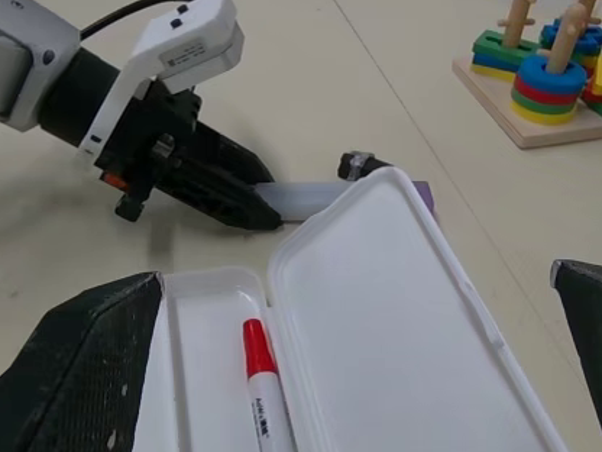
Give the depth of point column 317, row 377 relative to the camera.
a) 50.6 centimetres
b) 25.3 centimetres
b)
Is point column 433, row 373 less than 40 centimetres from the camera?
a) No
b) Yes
b)
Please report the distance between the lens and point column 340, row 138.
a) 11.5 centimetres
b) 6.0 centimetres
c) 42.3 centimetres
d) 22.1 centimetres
c)
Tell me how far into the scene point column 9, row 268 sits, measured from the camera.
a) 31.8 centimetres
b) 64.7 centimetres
a)
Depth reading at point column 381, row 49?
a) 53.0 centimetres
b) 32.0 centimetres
a)
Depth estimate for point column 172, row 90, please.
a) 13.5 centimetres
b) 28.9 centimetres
b)
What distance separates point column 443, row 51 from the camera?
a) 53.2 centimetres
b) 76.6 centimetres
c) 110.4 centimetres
a)
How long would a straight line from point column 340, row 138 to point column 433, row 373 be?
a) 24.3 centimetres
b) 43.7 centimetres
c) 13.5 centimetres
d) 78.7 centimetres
a)
